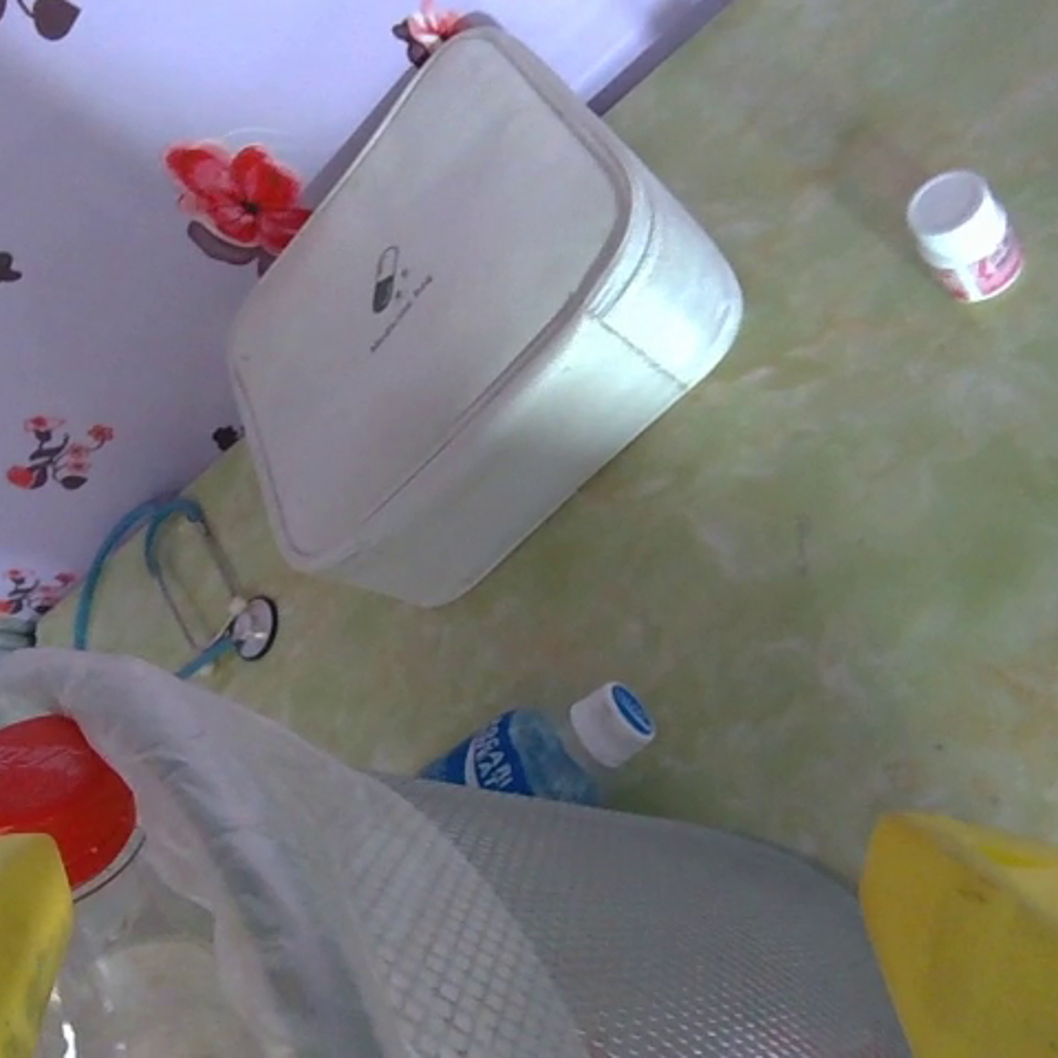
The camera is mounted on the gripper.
1. Would the teal tube have to move leftward in the image to sit directly above or below the blue-labelled bottle at (541, 750)?
no
2. Seen from the reverse side of a transparent slide of this photo, which side of the teal tube is the blue-labelled bottle at (541, 750) on: right or left?
left
3. Would the lens need a longer focus distance for the blue-labelled bottle at (541, 750) than for the teal tube?
no
4. If a printer prints this photo starting from its top edge, which of the blue-labelled bottle at (541, 750) or the teal tube gets printed first?
the teal tube
